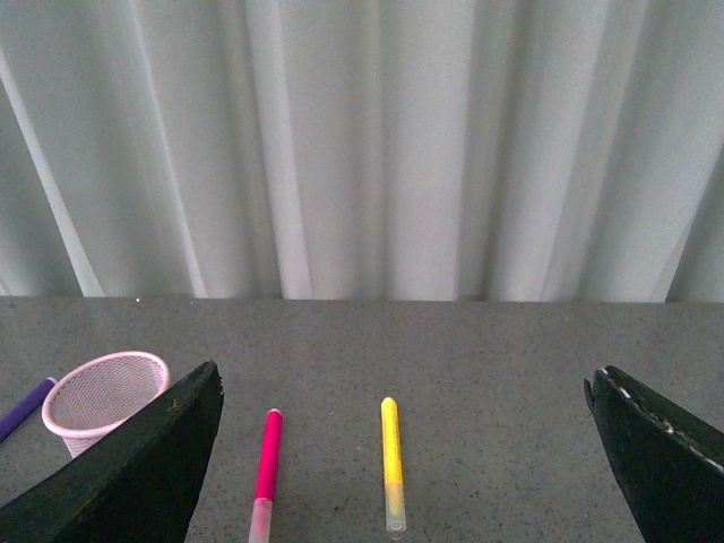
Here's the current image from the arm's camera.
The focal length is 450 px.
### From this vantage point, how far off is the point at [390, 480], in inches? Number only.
15.0

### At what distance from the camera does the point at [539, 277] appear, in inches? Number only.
24.6

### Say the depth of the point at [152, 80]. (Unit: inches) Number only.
19.2

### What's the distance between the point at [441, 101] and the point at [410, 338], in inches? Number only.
11.2

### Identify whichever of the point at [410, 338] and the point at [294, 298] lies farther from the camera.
point at [294, 298]

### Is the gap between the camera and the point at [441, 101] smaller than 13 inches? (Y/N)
N

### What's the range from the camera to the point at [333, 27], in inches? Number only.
18.8

